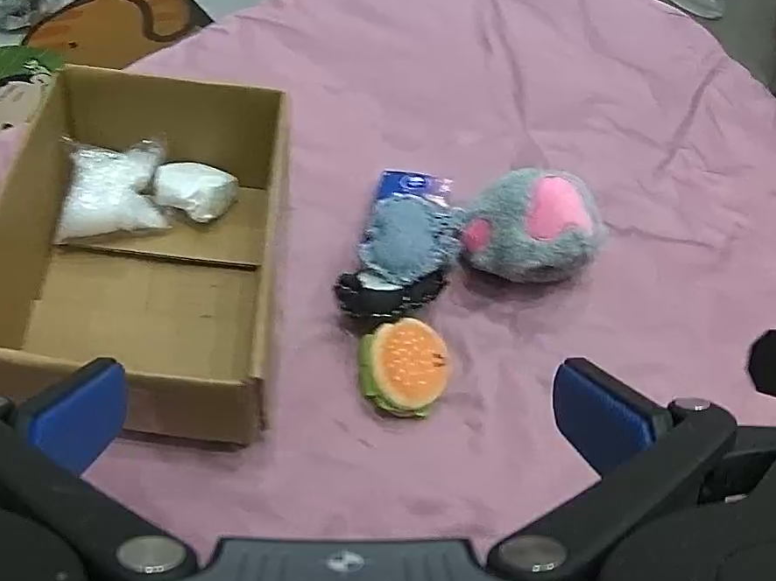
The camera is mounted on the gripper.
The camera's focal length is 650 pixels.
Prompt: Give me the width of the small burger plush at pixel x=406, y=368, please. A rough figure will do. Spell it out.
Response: five centimetres

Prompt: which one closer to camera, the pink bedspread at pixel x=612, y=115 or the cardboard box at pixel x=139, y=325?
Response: the cardboard box

